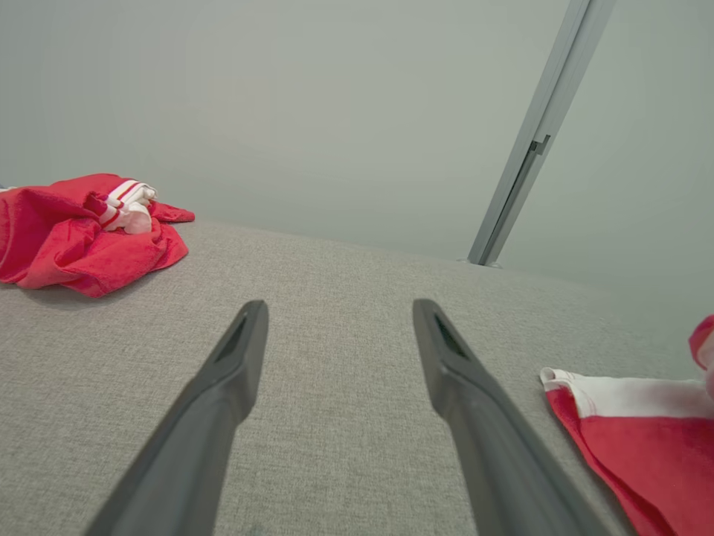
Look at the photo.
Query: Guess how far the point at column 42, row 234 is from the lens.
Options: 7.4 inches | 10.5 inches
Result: 10.5 inches
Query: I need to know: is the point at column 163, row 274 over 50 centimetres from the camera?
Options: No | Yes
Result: No
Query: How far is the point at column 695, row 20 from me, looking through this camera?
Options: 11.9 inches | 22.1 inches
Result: 22.1 inches
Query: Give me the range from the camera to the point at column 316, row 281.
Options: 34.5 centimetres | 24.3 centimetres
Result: 34.5 centimetres
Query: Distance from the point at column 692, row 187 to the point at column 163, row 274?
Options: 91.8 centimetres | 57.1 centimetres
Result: 91.8 centimetres
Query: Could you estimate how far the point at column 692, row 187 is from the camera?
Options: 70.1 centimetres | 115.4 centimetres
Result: 70.1 centimetres
